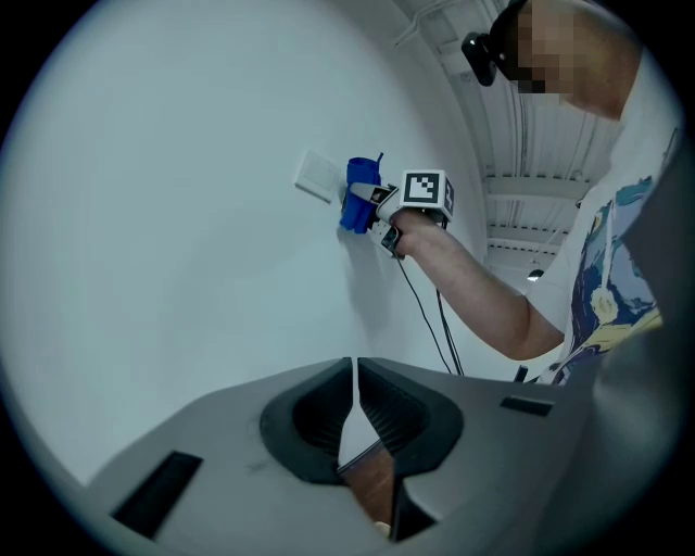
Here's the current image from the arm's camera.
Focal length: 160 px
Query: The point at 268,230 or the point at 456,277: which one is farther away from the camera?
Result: The point at 268,230
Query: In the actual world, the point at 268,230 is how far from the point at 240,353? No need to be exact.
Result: About 232 millimeters
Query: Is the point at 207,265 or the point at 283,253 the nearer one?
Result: The point at 207,265
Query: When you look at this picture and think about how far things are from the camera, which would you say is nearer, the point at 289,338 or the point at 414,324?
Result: The point at 289,338
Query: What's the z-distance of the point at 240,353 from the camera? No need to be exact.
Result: About 254 millimeters
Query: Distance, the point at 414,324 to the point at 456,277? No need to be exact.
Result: About 551 millimeters
